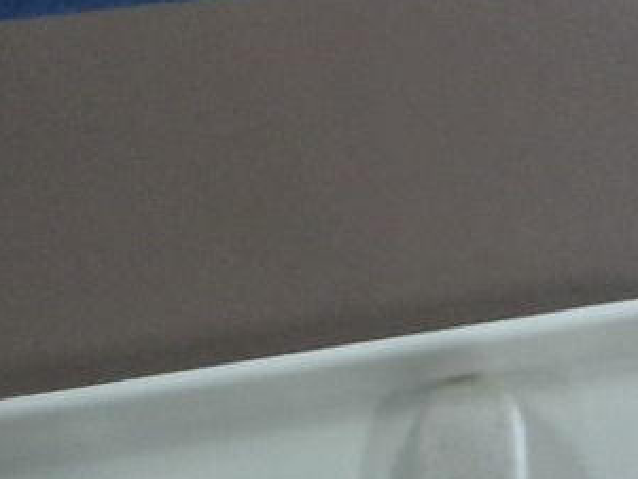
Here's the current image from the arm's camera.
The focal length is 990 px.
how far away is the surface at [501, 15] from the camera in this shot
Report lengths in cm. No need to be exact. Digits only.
20

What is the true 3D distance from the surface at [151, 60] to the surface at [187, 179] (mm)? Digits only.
25

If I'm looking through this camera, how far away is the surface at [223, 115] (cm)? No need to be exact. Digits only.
19

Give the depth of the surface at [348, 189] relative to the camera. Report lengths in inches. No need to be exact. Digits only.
7

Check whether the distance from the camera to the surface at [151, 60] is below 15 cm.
No

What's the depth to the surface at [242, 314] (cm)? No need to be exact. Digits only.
18

